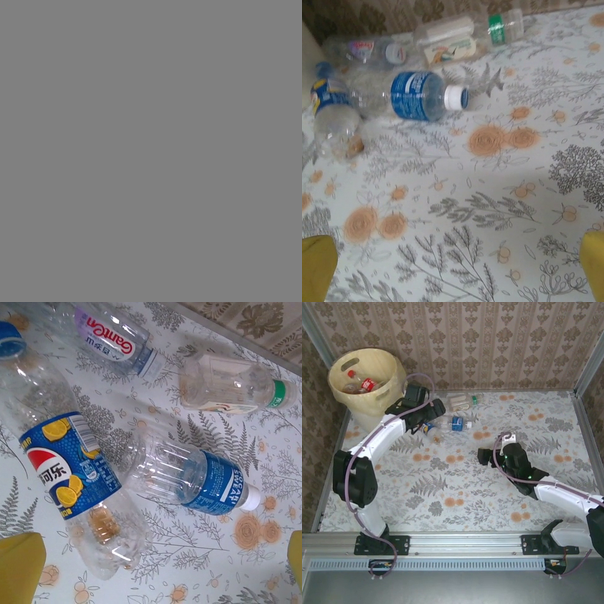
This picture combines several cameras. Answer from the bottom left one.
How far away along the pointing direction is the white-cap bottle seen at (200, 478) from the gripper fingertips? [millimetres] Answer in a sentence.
The gripper's remaining advance to be level with the white-cap bottle seen at (200, 478) is 133mm.
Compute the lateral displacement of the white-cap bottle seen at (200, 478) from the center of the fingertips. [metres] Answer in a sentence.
To be in line with the white-cap bottle seen at (200, 478), the fingertips should slide 0.035m to the right.
